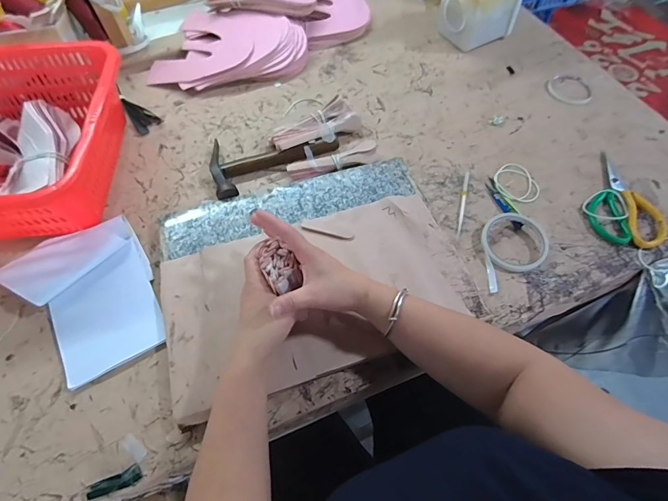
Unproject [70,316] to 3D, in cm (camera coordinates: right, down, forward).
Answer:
(-34.5, 8.6, 49.4)

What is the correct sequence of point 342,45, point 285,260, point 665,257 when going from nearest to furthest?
point 285,260
point 665,257
point 342,45

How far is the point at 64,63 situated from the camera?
73.3 cm

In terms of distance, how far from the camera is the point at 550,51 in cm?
77.9

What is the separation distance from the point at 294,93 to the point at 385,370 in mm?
545

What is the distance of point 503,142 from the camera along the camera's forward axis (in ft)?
2.164

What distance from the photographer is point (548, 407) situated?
32.4 cm

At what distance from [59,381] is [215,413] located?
0.756 ft

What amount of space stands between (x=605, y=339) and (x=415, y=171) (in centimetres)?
42.2

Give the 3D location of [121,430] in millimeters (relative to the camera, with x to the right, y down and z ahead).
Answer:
(-243, 205, 431)

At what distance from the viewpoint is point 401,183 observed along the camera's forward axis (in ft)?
1.947

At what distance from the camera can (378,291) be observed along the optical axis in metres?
0.427

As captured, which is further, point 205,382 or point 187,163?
point 187,163

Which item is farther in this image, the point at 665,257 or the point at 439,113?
the point at 439,113

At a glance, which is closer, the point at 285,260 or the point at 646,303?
the point at 285,260

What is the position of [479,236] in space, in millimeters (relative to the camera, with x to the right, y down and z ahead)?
(216, -21, 558)

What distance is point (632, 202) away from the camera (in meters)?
0.575

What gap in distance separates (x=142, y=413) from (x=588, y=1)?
2.703 m

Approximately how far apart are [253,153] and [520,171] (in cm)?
45.0

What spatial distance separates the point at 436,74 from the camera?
2.459 ft

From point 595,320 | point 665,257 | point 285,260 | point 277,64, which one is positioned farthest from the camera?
point 277,64

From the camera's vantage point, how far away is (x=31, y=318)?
50.2 cm

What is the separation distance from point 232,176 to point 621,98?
730 mm
